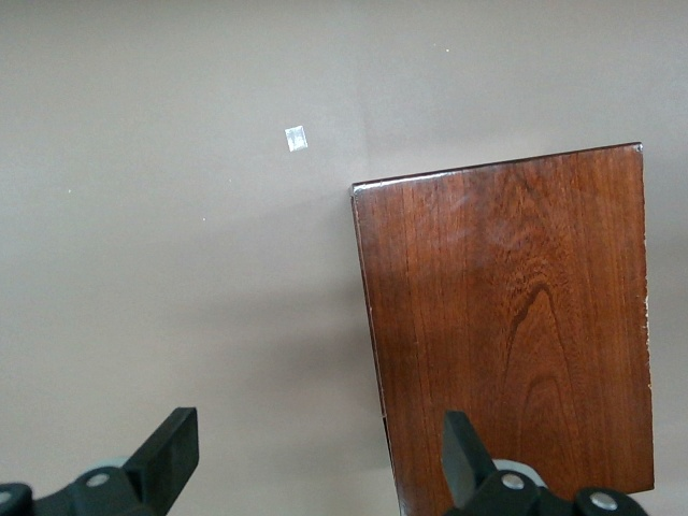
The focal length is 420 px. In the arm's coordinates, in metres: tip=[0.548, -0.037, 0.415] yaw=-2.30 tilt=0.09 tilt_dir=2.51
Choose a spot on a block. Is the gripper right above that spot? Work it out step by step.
Block: at (505, 284)
Spot straight below the gripper: (337, 254)
Error right in the picture ≈ 0.155 m
Error up in the picture ≈ 0.002 m
Picture right, in the arm's axes = (cos(yaw), sin(yaw)) = (cos(-2.30), sin(-2.30)) = (-0.666, -0.746)
Picture up, in the arm's axes = (-sin(yaw), cos(yaw)) = (0.746, -0.666)
Move = error right × picture right + error up × picture up = 0.155 × (-0.666, -0.746) + 0.002 × (0.746, -0.666) = (-0.102, -0.117) m
Target = tip + move = (0.548, -0.037) + (-0.102, -0.117) = (0.446, -0.154) m
Distance to move = √((-0.102)² + (-0.117)²) = 0.155 m
Lined up (within 0.02 m)? 0.155 ≥ 0.02, so no
